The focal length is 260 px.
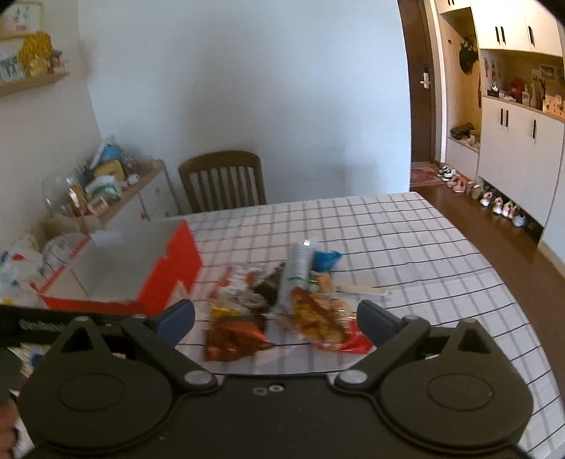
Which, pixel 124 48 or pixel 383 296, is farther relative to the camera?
pixel 124 48

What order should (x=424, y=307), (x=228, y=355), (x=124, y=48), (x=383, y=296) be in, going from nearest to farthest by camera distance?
(x=228, y=355) < (x=424, y=307) < (x=383, y=296) < (x=124, y=48)

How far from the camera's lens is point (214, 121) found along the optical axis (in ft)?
3.699

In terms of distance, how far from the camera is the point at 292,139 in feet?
3.851

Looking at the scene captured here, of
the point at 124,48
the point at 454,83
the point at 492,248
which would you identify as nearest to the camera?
the point at 124,48

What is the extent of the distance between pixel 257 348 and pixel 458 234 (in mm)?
454

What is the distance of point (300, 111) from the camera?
1.097 meters

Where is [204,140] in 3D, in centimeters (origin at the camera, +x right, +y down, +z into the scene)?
(-35.4, -48.6, 117.6)

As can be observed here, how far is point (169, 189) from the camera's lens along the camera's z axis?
127.2cm

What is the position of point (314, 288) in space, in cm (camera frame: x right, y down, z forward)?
(5.2, 6.8, 36.7)

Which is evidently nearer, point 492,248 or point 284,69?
point 284,69

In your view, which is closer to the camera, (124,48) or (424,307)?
(424,307)

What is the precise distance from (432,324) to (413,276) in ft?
0.338

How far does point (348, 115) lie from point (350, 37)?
0.390m

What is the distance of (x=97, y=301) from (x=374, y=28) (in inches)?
53.60

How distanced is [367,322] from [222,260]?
0.433 metres

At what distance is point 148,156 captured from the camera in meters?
1.212

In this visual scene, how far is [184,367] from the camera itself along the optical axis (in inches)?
2.33

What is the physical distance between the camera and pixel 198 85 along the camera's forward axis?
40.25 inches

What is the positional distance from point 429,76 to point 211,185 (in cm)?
263.9

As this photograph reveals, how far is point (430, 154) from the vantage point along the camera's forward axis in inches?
103.37

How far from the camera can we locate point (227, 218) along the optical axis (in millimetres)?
657

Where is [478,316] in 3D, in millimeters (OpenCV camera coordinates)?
(299, 112, 295)
